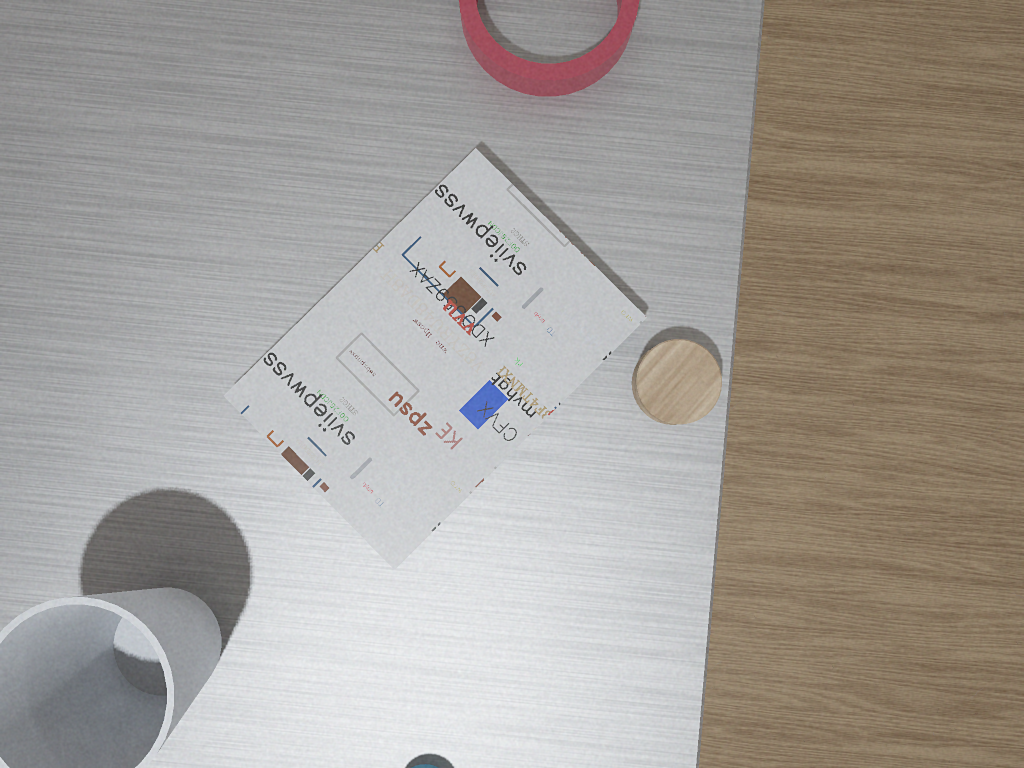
Operator: Quick one: depth of the cylinder located at (677, 382)?
(a) 49.5 cm
(b) 32.4 cm
Robot: (a) 49.5 cm
Operator: the depth at the cup located at (102, 677)?
(a) 48.8 cm
(b) 81.8 cm
Robot: (a) 48.8 cm
Operator: Estimate how far from the lens pixel (431, 233) is.
(a) 50.2 cm
(b) 80.1 cm
Robot: (a) 50.2 cm
Operator: How far off is the book located at (435, 358) from whoever took this picture?
(a) 49.8 cm
(b) 77.5 cm
(c) 32.1 cm
(d) 120.4 cm
Robot: (a) 49.8 cm
Operator: Pixel (923, 22) and pixel (91, 676): which of them is farther from the lens?
(a) pixel (923, 22)
(b) pixel (91, 676)
Robot: (a) pixel (923, 22)
